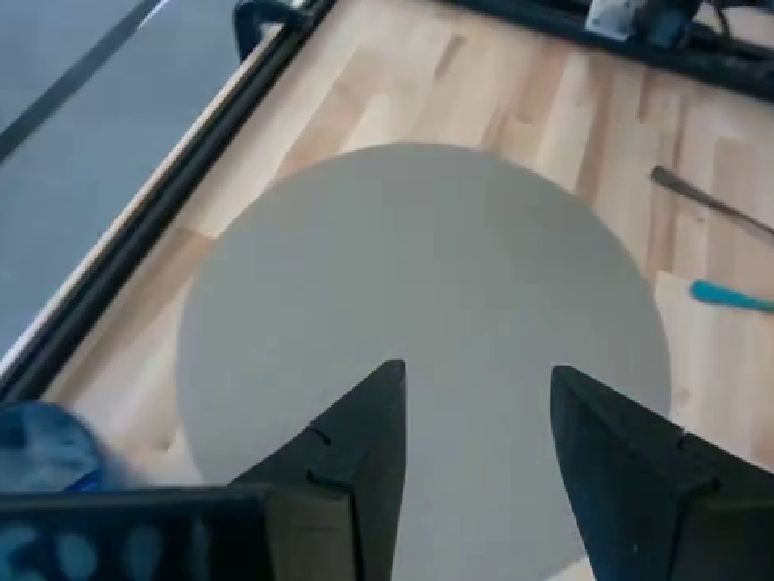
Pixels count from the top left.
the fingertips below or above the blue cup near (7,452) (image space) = Above.
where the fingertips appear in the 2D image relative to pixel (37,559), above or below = Above.
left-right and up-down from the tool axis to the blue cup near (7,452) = 27.9 centimeters to the left, 14.7 centimeters down.
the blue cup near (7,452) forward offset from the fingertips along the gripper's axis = 17.1 centimeters.
